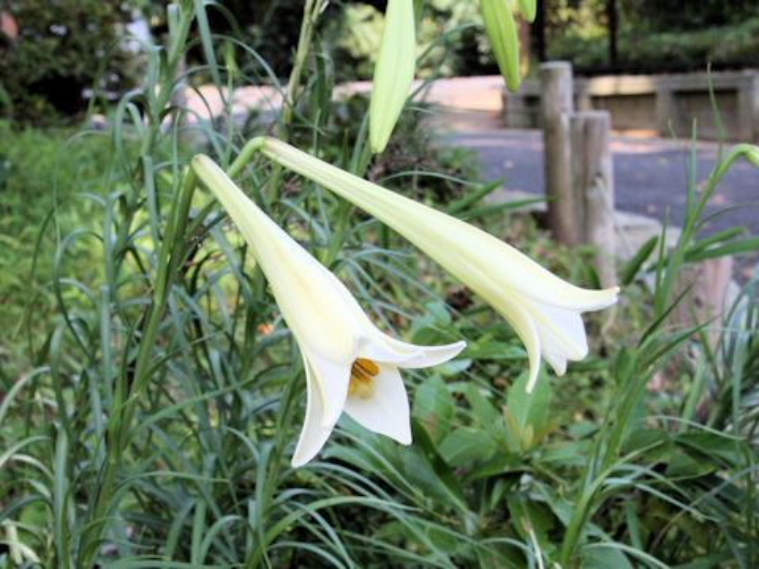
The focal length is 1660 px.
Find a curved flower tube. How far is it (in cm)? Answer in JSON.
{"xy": [473, 261], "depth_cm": 65.5}
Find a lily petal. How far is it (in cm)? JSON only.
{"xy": [312, 422], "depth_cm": 63.9}
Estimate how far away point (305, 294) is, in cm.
64.3
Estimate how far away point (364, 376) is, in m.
0.70
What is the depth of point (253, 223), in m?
0.66
